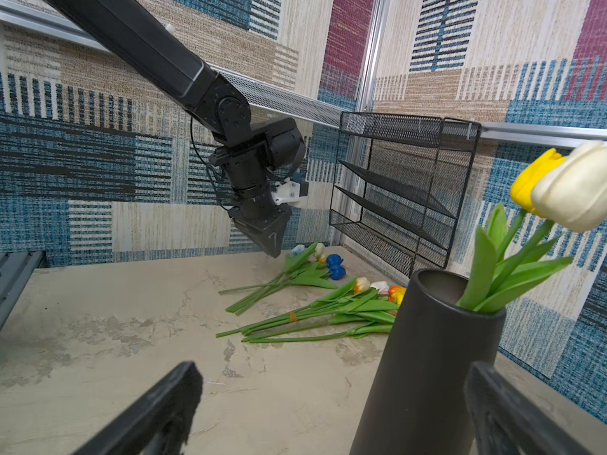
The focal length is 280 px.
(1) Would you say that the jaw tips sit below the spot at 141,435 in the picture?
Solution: no
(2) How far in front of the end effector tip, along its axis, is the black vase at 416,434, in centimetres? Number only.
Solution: 6
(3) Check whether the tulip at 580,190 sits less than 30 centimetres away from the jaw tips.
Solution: yes
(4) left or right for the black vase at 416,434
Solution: right
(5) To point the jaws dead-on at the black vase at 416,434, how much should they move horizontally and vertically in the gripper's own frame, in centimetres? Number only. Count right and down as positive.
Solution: (6, 14)
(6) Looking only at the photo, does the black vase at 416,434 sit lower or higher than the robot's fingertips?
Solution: lower
